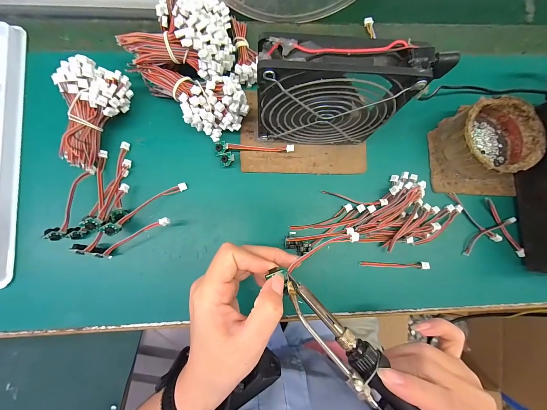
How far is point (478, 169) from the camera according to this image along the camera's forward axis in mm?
256

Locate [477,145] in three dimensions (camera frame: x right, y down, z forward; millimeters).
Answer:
(240, -70, 279)

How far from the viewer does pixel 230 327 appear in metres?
0.165

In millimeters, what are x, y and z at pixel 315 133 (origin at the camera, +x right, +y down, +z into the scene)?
(43, -74, 244)

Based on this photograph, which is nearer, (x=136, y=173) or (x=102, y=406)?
(x=136, y=173)

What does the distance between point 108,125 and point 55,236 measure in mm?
124

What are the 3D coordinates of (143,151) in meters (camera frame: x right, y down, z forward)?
(-0.147, -0.061, 0.269)

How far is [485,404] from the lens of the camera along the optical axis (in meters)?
0.158

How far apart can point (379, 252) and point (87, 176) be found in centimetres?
33.2

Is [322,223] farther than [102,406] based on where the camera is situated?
No

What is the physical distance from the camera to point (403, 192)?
0.263 m

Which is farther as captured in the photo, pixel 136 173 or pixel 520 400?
pixel 520 400

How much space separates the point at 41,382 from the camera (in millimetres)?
489

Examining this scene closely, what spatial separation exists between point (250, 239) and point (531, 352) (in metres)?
0.997

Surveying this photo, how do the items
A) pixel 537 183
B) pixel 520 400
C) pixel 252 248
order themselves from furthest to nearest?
pixel 520 400, pixel 537 183, pixel 252 248

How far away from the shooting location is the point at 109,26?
0.285 m

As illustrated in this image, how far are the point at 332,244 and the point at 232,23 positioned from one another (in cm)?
27.6

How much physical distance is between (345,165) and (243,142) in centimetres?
12.0

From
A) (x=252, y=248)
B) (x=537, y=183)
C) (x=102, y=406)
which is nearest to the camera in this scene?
(x=252, y=248)

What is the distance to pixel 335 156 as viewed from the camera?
27.4cm

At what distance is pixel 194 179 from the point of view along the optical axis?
10.67 inches

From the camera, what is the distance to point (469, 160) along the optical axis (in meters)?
0.255

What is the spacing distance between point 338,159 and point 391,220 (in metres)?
0.089
